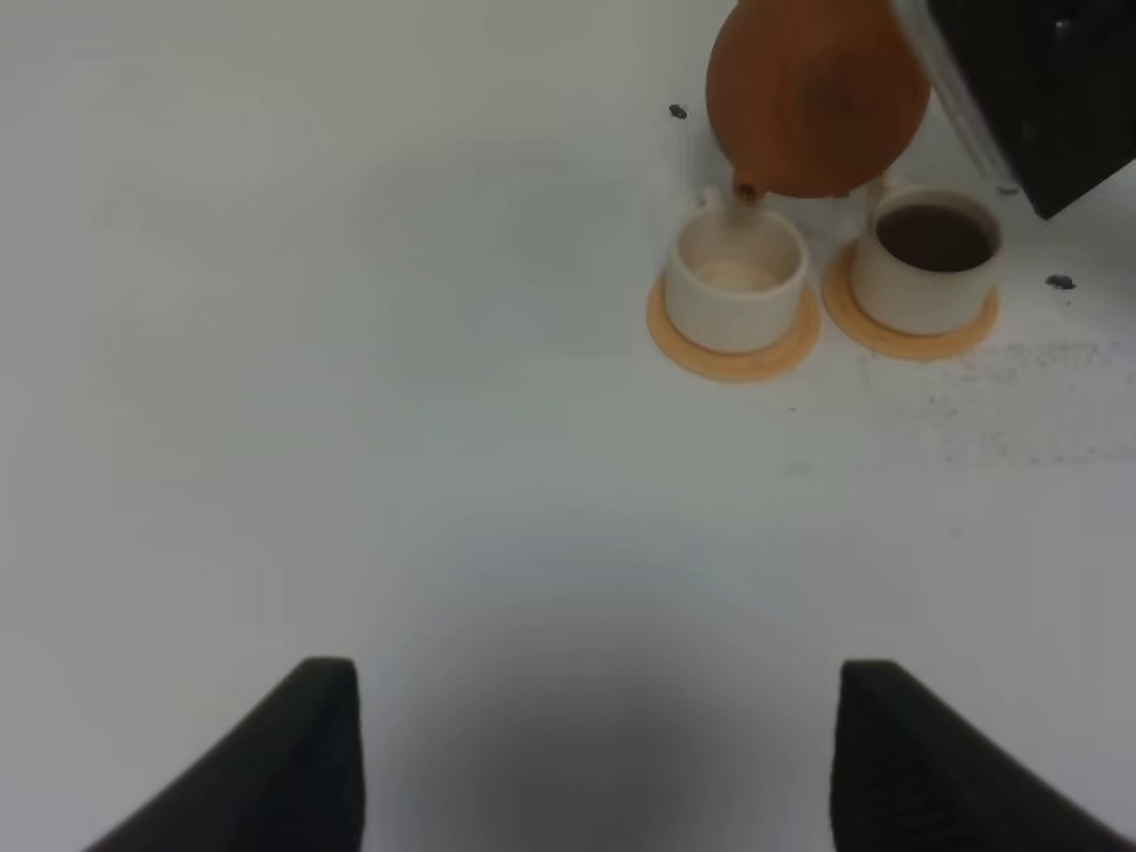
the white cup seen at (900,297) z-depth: 43.4 cm
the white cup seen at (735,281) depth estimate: 46.3 cm
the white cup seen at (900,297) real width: 5.7 cm
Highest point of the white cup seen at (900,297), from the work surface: 3.6 cm
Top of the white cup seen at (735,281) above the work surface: 4.2 cm
